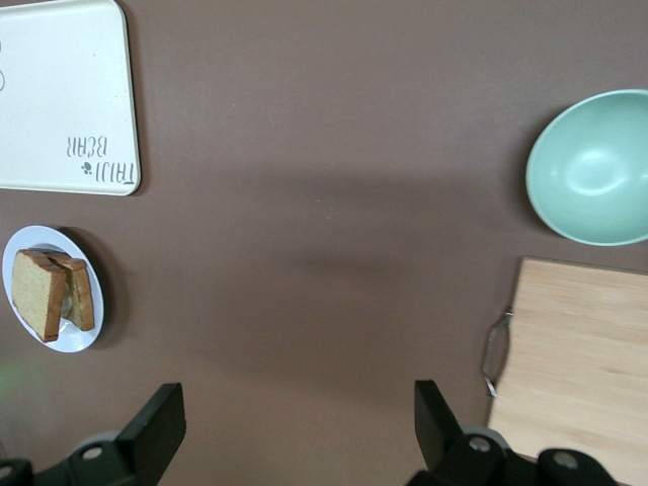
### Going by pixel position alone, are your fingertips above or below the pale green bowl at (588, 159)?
below

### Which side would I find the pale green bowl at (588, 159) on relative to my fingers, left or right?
right

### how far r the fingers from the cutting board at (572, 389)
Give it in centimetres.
39.8

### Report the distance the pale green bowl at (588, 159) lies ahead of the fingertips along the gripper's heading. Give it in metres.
0.222

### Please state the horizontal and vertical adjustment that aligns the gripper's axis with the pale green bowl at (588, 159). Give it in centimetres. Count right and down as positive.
(26.5, -11.7)

